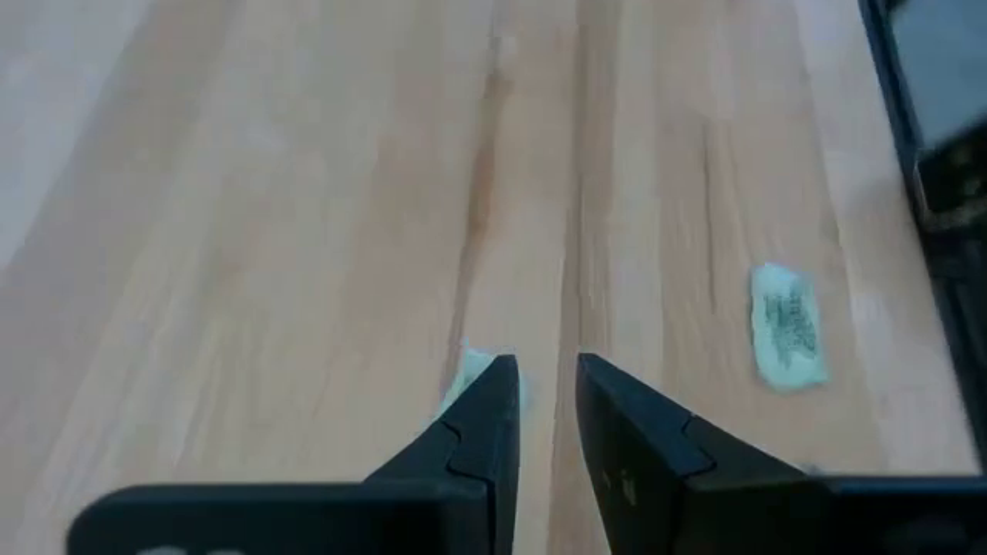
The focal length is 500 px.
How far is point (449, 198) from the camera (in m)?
0.237
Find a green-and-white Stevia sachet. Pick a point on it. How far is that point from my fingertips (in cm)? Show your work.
Where the fingertips would meet: pixel (543, 370), depth ~ 11.0 cm
Green-and-white Stevia sachet: pixel (790, 359), depth ~ 21.5 cm
Forward = object depth - fingertip depth = 21.5 - 11.0 = 10.5 cm
Right of the fingertips ~ 11.7 cm
Down from the fingertips ~ 1.4 cm
Straight-line distance = sqrt(forward**2 + right**2 + down**2) = sqrt(10.5**2 + 11.7**2 + 1.4**2) = 15.8 cm
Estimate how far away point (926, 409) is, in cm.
21.7
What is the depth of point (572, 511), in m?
0.187
